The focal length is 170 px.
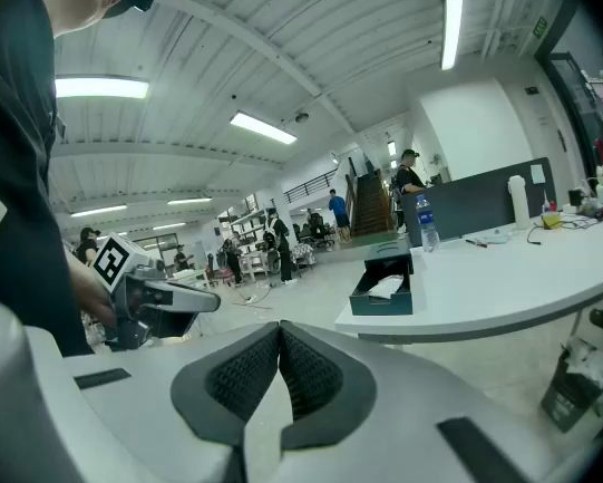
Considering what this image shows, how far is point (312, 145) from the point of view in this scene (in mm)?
3662

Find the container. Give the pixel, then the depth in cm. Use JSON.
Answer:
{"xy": [382, 289], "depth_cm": 41.4}

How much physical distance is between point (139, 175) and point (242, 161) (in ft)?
6.822

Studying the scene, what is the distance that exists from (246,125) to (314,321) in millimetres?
2471

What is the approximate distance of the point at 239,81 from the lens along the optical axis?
1426 mm

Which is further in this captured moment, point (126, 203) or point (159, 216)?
point (159, 216)

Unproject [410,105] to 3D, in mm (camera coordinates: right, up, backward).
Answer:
(2159, 2527, -2395)

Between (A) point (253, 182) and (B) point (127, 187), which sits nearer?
(B) point (127, 187)

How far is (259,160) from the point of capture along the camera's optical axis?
350.4 cm

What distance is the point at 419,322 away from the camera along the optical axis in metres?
0.265

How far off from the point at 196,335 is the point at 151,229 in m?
3.755

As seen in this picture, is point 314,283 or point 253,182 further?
point 253,182

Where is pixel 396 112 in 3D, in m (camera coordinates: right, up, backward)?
(2.109, 2.717, -2.848)

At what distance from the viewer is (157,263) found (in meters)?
0.203

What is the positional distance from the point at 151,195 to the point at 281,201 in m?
3.231

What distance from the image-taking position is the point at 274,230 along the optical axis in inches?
114.75

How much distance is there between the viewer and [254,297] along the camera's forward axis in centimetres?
278.2

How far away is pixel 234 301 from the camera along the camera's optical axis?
8.954 ft
